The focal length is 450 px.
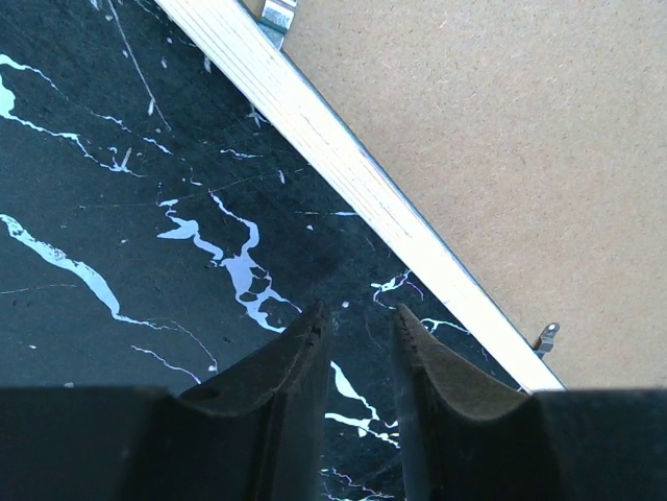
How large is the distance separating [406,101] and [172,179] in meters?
0.08

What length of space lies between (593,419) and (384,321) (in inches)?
6.52

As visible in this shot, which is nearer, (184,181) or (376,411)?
(184,181)

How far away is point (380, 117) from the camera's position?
0.14m

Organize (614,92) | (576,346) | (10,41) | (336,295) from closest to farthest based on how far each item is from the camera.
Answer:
(10,41), (614,92), (336,295), (576,346)

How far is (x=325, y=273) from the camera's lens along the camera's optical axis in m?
0.18

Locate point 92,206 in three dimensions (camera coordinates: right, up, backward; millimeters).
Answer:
(-76, 14, -148)

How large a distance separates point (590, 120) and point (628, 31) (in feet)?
0.09

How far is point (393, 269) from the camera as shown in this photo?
18.2 centimetres

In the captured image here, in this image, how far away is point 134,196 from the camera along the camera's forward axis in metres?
0.15

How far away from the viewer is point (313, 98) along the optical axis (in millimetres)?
123

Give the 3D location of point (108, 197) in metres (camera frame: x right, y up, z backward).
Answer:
(-0.071, 0.017, -0.148)

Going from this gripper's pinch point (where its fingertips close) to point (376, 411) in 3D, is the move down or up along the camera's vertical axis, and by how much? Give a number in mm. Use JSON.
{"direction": "down", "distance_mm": 61}

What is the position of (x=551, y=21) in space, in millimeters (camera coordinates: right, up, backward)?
(66, 69, -132)

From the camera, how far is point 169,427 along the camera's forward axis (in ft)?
0.13

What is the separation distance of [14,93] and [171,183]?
0.150ft

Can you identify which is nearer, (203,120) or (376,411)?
(203,120)

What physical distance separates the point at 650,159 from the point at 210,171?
0.16 metres

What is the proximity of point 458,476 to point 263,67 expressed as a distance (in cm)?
10.4

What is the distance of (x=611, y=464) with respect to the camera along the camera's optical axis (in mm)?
29

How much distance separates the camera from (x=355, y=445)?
23.4cm

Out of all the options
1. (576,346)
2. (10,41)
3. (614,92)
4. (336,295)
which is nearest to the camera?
(10,41)

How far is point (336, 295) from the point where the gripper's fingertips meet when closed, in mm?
35

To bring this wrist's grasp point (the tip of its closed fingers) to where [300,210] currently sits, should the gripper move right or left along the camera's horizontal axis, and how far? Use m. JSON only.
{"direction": "left", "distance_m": 0.020}

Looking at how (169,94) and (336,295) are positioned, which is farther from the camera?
(336,295)

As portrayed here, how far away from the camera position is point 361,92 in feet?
0.44

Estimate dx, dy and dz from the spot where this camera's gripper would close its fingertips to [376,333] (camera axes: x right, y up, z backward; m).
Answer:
(0.011, -0.017, -0.049)
